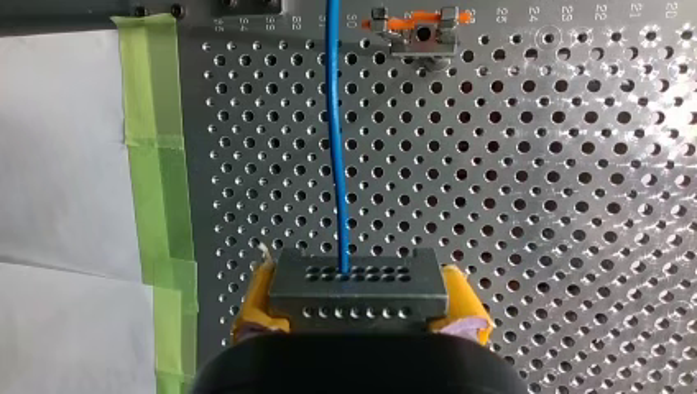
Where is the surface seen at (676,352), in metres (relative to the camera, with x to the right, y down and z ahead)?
(0.228, 0.099, 0.346)

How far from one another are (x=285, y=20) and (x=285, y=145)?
88 mm

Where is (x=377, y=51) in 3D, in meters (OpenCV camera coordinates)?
(0.019, -0.111, 0.345)

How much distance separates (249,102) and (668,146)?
288 mm

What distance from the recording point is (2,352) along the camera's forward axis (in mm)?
498

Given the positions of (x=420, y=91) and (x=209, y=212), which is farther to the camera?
(x=209, y=212)

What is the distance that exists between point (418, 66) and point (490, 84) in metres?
0.050

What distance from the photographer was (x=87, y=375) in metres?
0.476

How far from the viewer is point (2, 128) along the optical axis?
1.402 feet

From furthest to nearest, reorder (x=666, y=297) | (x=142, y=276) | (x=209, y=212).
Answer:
(x=142, y=276) > (x=209, y=212) > (x=666, y=297)

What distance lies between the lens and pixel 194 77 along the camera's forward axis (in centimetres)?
37.7

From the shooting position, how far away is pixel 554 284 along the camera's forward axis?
13.93 inches

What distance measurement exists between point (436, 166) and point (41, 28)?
33.3 cm

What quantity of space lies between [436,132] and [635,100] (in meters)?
0.126

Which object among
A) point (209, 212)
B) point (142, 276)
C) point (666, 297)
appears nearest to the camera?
point (666, 297)

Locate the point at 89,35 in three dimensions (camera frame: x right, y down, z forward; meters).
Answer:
(-0.204, -0.138, 0.389)

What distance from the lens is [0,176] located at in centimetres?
44.0

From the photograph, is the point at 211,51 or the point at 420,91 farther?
the point at 211,51

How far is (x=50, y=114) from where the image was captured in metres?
0.412

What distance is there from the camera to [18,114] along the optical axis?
0.420 m

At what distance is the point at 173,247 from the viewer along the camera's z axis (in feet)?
1.359

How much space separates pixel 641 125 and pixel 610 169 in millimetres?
33

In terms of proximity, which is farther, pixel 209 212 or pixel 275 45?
pixel 209 212
